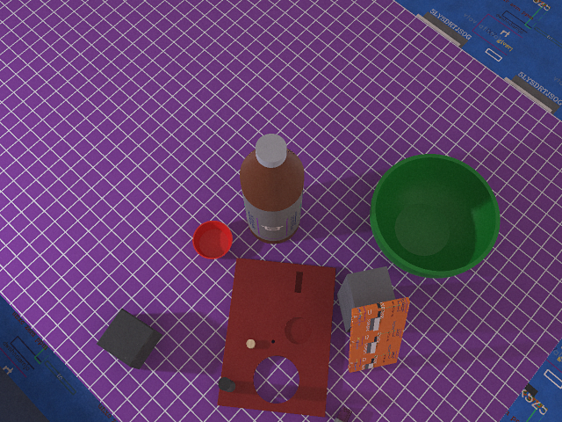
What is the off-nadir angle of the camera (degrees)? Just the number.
19

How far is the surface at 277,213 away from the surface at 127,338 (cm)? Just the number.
22.3

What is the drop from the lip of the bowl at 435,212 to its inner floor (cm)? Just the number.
6.7

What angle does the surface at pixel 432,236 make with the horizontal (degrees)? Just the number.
0

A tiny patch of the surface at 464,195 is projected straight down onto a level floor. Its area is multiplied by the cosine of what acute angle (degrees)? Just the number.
60

